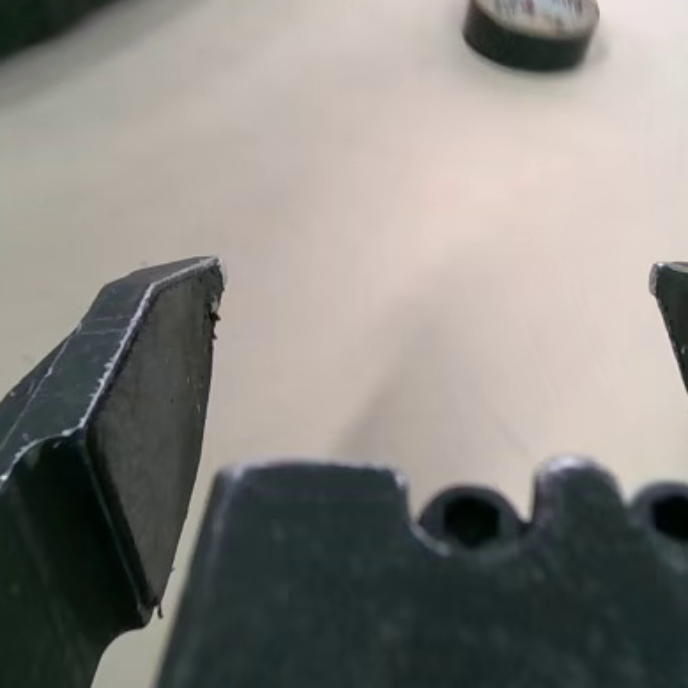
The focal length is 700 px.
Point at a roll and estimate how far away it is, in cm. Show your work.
Position in the image: (533, 15)
Edge pixels: (468, 7), (595, 31)
Apparent size = √((595 - 468)² + (31 - 7)²) = 129 px
Real size ≈ 4.9 cm
Distance = focal length × real size / apparent size = 700 × 4.9 / 129 = 26.6 cm
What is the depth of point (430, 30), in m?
0.27
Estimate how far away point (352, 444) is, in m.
0.14
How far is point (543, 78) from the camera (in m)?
0.26
